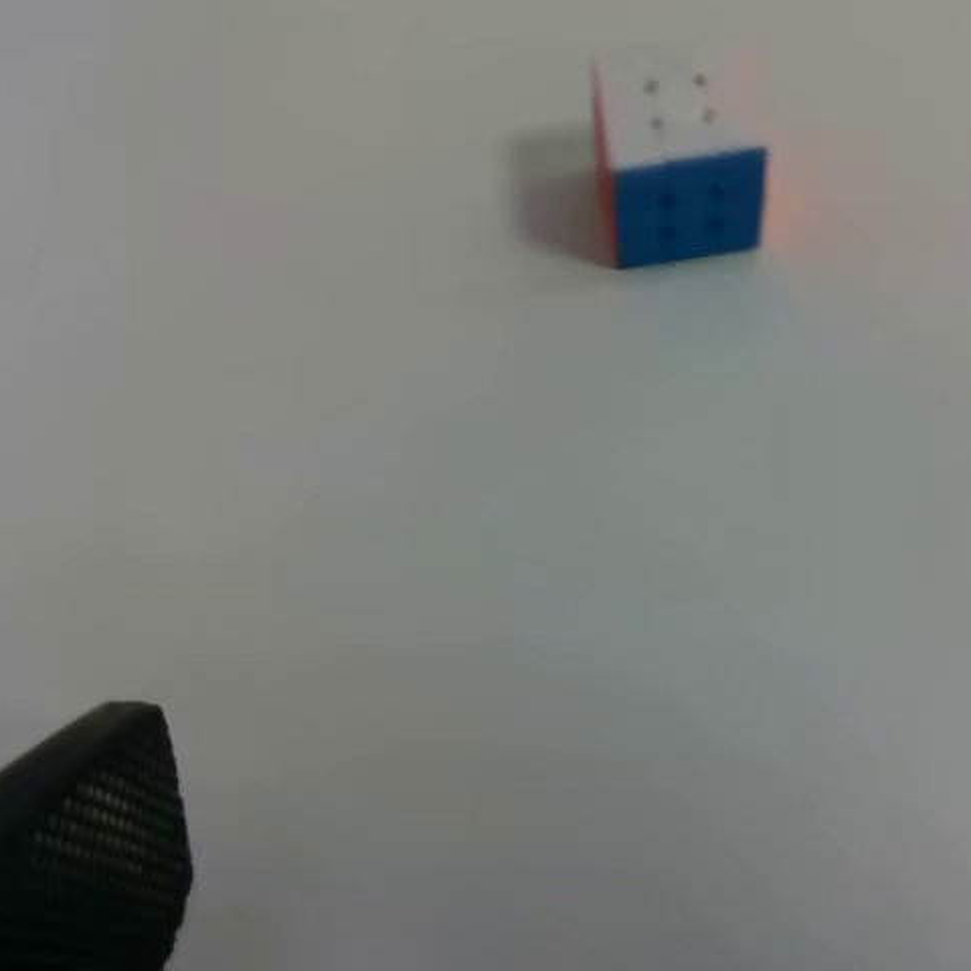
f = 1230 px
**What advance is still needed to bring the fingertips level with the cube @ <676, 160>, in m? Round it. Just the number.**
0.33

